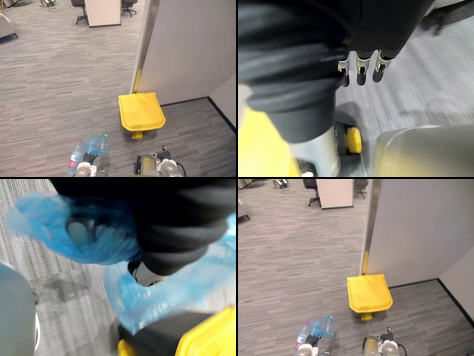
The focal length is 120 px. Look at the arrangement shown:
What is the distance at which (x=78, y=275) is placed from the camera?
1.819 feet

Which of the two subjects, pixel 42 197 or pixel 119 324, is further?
pixel 119 324

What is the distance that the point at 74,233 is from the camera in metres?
0.088

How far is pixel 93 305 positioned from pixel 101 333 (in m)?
0.131

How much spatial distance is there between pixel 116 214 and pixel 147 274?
4.2cm

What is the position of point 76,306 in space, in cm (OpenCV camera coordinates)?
(-17.5, 16.6, 52.5)

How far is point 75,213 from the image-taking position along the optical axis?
78 mm

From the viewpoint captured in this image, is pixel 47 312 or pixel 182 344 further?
pixel 47 312

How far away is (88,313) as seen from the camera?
21.32 inches

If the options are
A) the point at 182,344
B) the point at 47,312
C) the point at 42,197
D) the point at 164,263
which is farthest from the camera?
the point at 47,312

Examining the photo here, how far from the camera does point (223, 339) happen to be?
11.28 inches

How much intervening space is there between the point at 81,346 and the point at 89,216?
0.573 meters

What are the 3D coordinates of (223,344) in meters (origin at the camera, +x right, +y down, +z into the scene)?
(0.250, 0.184, 0.282)

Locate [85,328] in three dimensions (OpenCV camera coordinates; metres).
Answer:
(-0.138, 0.262, 0.525)

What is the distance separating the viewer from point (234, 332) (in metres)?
0.311

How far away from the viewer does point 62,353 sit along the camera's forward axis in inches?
18.57

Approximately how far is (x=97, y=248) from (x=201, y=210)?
0.212 feet

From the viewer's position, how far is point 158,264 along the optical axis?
0.214 feet

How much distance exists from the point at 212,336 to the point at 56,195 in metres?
0.391

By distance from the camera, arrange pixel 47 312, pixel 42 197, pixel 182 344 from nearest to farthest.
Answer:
pixel 42 197, pixel 182 344, pixel 47 312

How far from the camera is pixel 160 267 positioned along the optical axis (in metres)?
0.067

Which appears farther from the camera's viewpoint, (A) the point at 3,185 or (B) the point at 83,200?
(A) the point at 3,185

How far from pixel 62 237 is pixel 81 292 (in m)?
0.484
